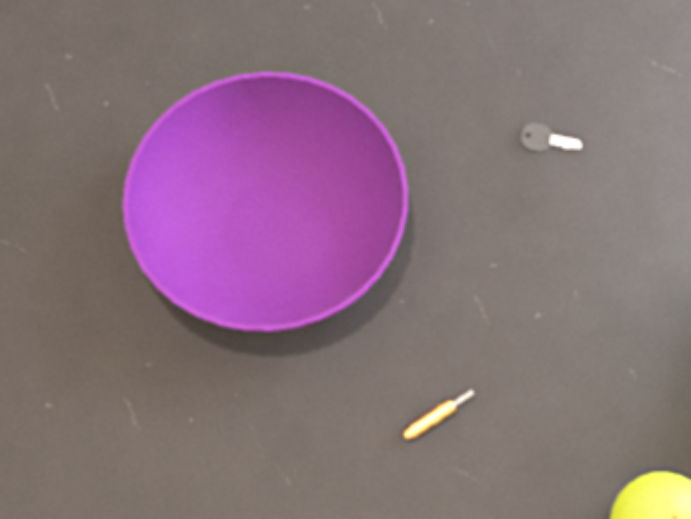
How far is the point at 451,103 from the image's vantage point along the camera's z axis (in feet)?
2.652

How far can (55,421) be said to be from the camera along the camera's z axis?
2.410 ft

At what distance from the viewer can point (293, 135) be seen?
78.7cm

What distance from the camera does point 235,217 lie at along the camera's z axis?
2.557ft

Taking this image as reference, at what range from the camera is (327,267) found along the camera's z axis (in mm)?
758

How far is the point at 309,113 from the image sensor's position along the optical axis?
2.550 ft

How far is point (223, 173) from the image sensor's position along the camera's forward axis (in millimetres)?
788

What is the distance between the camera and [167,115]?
753 mm

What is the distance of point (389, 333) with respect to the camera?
2.434ft
